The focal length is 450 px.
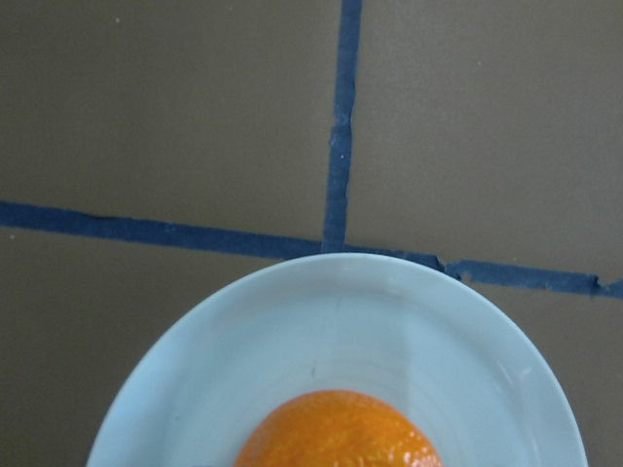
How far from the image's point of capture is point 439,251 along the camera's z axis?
0.668 feet

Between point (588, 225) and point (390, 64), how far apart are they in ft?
0.400

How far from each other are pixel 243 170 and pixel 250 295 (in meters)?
0.055

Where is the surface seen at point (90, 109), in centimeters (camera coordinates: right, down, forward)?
(-9.4, -5.2, 19.0)

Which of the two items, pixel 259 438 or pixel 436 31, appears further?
pixel 436 31

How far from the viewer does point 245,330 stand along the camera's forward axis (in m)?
0.182

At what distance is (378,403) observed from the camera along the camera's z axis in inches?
7.40

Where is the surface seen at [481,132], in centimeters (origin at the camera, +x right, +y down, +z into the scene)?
(8.1, -4.8, 21.5)

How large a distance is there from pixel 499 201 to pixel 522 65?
0.072 m

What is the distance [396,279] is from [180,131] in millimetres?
112

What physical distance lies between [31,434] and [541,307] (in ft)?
0.716

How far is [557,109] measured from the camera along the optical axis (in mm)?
223

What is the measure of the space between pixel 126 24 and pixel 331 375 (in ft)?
0.581

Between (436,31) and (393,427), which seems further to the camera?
(436,31)

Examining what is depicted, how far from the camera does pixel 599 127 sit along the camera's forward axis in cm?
22.5

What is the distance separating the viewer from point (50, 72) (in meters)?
0.190

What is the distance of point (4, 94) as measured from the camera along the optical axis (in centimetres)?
18.6

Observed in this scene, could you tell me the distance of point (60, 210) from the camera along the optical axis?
187mm

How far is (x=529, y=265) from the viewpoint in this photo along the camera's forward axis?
0.684ft

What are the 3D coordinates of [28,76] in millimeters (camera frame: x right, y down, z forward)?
(-120, -66, 189)

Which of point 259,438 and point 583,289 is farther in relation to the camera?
point 583,289
